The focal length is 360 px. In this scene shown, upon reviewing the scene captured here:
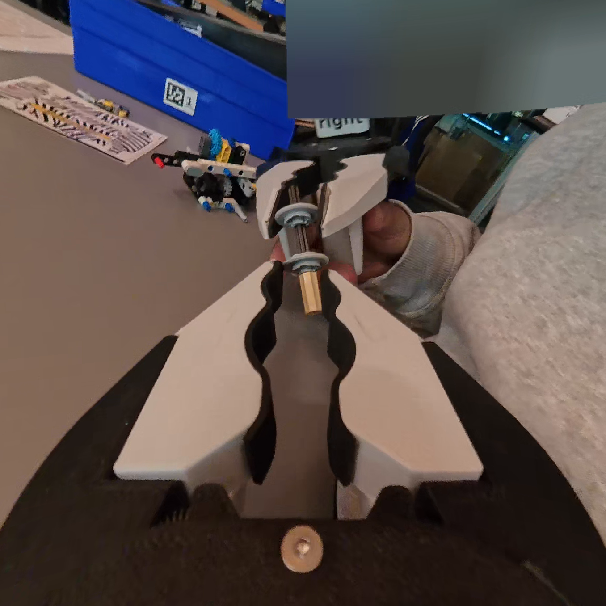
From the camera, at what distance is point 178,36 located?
16.75 inches

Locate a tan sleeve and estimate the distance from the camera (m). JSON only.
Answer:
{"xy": [310, 293], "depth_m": 0.139}

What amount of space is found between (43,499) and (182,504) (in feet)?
0.07

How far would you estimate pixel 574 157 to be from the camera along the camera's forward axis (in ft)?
0.74

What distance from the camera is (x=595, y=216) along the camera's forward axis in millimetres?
189

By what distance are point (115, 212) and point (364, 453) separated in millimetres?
282

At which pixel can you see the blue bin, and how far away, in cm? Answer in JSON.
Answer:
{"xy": [176, 69], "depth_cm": 44.9}

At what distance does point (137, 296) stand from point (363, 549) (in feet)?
0.70

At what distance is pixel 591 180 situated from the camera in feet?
0.67

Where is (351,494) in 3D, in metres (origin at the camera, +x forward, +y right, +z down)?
(0.178, 0.024, 0.095)

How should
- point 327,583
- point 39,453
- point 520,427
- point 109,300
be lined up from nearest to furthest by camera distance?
point 327,583
point 520,427
point 39,453
point 109,300

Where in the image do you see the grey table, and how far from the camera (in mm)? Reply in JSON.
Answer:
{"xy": [18, 292], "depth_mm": 194}

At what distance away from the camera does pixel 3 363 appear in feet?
0.54

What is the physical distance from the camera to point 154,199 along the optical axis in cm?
31.9

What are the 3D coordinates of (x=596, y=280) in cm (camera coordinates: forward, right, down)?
(16.8, 13.9, -1.0)

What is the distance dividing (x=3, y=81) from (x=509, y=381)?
51.3 centimetres

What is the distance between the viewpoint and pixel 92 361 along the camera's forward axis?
7.19 inches

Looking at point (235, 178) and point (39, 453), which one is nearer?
point (39, 453)

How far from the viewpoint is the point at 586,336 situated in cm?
15.8

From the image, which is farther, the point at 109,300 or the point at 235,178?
the point at 235,178
